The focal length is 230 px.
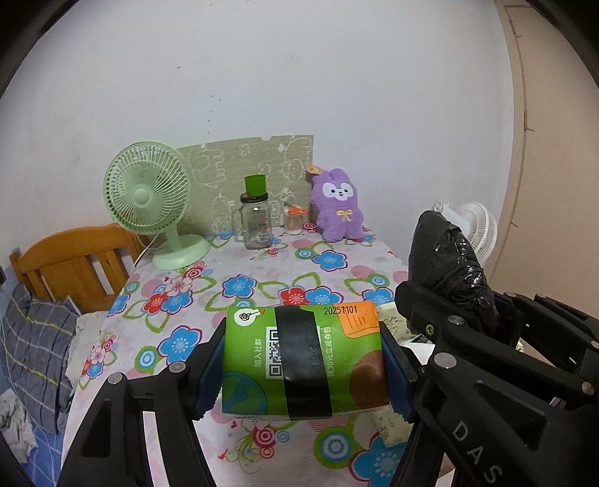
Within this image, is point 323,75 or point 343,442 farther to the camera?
point 323,75

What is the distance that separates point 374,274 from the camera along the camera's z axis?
48.5cm

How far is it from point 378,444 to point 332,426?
6.2cm

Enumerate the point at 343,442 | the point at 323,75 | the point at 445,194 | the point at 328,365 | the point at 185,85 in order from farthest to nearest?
the point at 445,194, the point at 323,75, the point at 185,85, the point at 343,442, the point at 328,365

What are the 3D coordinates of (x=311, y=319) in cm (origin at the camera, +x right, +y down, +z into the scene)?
(0.5, 3.4, 9.8)

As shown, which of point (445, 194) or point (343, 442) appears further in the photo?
point (445, 194)

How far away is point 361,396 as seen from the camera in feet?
0.251

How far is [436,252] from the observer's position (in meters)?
0.103

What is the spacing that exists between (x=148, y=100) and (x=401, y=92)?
788mm

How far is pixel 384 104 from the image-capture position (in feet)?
2.023

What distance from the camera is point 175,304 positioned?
40.6cm

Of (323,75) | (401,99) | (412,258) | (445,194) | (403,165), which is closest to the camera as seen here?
(412,258)

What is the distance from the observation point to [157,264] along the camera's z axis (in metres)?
0.529

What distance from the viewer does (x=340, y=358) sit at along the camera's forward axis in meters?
0.087

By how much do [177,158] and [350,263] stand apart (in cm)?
44.8

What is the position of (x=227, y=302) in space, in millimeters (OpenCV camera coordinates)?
(-138, 112, 415)

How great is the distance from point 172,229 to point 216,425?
1.598ft

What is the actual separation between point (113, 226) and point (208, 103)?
18.74 inches

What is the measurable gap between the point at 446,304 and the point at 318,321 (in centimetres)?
5.8

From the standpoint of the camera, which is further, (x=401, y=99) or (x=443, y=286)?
(x=401, y=99)

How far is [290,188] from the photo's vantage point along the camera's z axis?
2.272 ft

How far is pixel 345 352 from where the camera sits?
0.290 ft

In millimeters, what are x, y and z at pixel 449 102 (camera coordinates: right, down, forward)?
(575, -566, 630)
